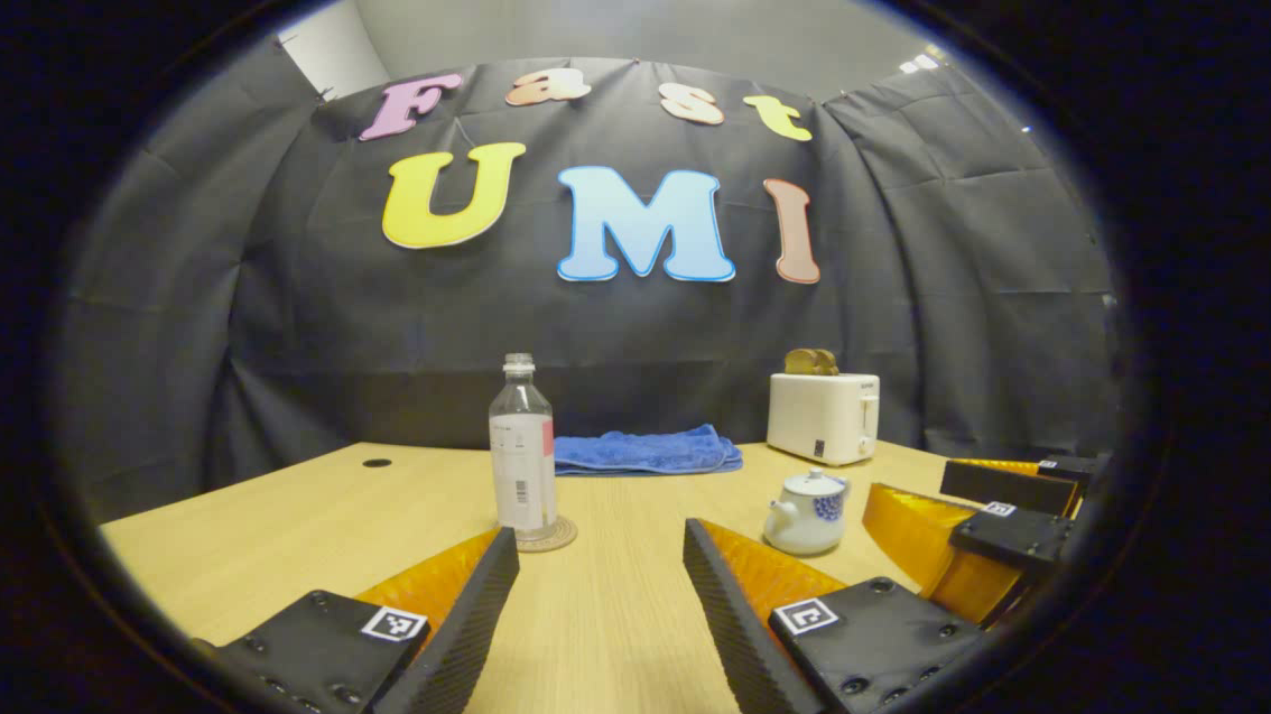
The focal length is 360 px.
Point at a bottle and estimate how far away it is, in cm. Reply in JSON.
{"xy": [520, 414], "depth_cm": 34.3}
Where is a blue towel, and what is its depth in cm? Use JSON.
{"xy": [684, 453], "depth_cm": 60.7}
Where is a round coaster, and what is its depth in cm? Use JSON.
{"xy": [565, 531], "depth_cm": 36.5}
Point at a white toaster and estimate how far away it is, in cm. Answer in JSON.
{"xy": [824, 414], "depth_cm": 52.7}
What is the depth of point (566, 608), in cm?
22.4
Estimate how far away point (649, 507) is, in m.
0.439
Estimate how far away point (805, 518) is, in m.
0.248
